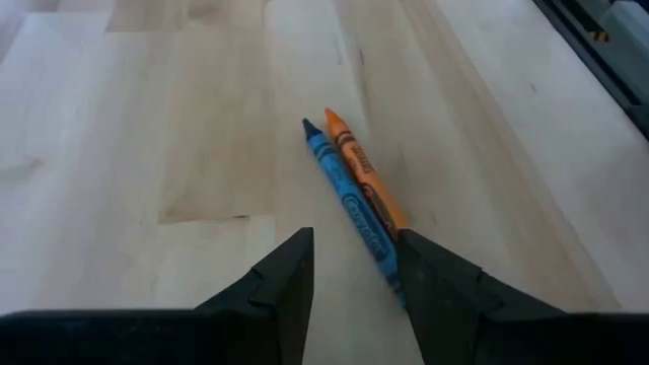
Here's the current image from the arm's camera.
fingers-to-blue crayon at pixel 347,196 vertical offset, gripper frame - up 0.3 inches
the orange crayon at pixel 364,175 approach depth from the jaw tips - 1.2 inches
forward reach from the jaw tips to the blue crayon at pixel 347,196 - 0.9 inches
